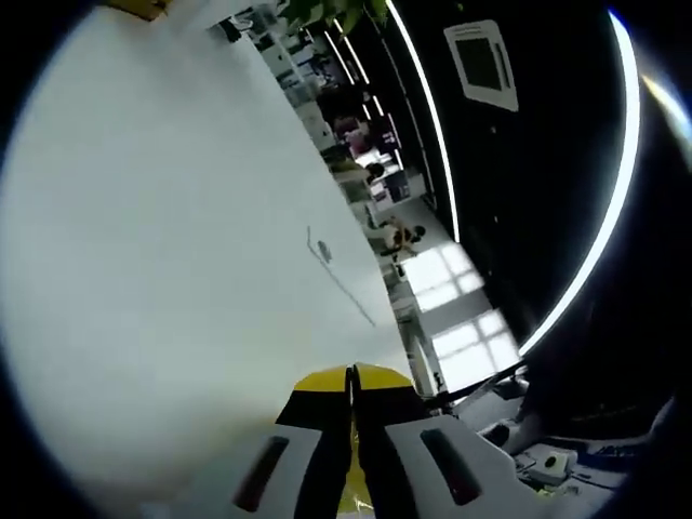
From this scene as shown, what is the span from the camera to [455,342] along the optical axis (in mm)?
4407

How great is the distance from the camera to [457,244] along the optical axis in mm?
5757

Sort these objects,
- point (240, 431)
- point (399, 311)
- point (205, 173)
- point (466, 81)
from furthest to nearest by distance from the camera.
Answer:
point (399, 311)
point (466, 81)
point (205, 173)
point (240, 431)

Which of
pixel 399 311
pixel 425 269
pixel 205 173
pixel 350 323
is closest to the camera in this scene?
pixel 205 173

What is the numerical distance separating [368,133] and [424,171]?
3.697 meters

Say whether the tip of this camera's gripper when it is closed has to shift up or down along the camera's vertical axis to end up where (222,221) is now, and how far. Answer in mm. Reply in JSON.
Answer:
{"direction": "up", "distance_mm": 82}

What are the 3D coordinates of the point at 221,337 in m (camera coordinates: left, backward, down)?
(0.081, -0.120, 0.049)

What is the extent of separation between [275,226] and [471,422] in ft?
15.841

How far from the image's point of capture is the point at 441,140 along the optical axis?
11.857 feet

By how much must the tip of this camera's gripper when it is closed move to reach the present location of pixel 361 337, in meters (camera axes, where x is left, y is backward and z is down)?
(-0.023, -0.284, 0.095)

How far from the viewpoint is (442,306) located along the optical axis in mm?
4998

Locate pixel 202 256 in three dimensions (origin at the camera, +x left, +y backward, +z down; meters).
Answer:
(0.099, -0.131, -0.002)

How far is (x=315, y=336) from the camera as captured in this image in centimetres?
24.6

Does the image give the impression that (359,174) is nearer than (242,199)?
No

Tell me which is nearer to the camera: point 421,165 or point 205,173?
point 205,173

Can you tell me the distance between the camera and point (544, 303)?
2.772m

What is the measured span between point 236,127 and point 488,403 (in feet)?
16.447

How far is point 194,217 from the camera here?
13.3cm

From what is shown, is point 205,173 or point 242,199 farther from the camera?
point 242,199

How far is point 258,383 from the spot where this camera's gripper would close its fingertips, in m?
0.070

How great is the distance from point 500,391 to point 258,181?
2049 millimetres

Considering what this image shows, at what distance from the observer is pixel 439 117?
3.285 meters

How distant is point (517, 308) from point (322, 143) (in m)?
4.700

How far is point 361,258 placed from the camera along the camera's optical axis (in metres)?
0.783

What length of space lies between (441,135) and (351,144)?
186.9cm

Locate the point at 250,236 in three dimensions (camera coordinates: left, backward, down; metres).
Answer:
(0.093, -0.199, -0.022)

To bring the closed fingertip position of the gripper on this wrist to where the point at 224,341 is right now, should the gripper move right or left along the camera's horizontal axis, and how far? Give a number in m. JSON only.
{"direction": "left", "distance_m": 0.077}
